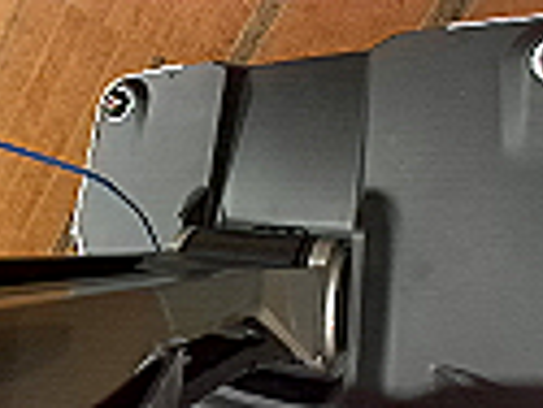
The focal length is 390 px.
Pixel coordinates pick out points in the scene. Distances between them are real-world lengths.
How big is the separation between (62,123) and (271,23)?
595mm

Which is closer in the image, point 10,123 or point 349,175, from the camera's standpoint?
point 349,175

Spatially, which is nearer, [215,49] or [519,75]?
[519,75]

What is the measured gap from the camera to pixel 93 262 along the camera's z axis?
24.7cm

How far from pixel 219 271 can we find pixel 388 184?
0.24m

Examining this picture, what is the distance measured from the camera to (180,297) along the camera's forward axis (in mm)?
191

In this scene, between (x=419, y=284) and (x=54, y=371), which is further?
(x=419, y=284)

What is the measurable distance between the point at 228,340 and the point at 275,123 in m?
0.32

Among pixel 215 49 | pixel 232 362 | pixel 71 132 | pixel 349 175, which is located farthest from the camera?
pixel 71 132

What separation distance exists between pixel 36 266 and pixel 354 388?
0.27 meters

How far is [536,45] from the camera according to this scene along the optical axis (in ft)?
1.28

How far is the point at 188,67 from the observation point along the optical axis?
546 millimetres

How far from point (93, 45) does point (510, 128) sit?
94.7 cm

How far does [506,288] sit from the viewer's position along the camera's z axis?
37.5cm

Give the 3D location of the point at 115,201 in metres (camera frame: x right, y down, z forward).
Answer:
(-0.224, -0.003, 0.548)

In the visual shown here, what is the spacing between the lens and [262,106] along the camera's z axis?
1.741 ft

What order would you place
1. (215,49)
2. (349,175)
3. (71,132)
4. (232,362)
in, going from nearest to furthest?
(232,362), (349,175), (215,49), (71,132)

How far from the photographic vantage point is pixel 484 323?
37.7cm

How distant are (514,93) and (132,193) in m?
0.46

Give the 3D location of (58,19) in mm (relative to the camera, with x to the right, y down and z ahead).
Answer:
(-550, -479, 981)

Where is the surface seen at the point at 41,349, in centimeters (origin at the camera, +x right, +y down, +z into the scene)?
(-7.6, 4.8, 12.5)

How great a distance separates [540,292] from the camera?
36.7cm

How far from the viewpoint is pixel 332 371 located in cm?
38.3
